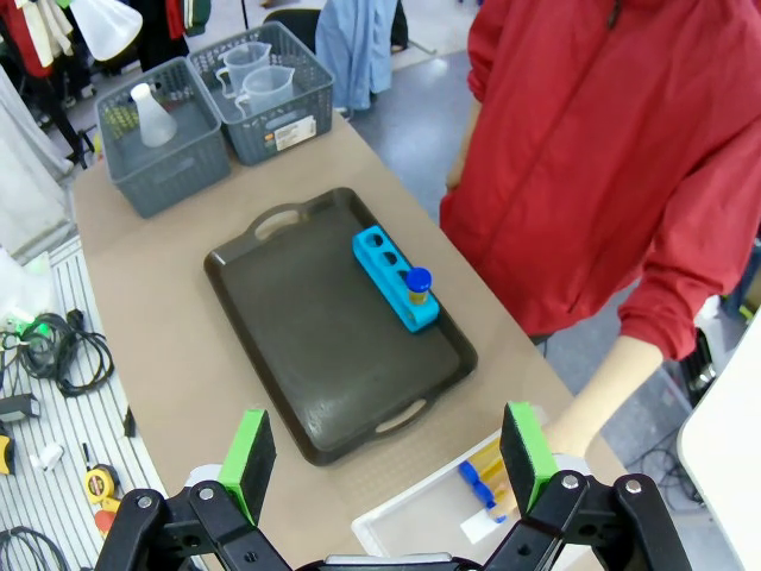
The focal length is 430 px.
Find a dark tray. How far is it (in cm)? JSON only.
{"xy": [347, 377], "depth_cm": 61.8}
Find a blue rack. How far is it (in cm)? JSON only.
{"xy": [376, 252], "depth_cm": 64.3}
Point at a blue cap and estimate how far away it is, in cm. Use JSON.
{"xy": [419, 280], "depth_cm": 56.2}
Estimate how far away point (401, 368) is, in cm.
62.8
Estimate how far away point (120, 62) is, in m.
2.211
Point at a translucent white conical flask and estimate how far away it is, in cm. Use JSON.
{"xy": [157, 124], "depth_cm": 77.2}
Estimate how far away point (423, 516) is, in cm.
54.0
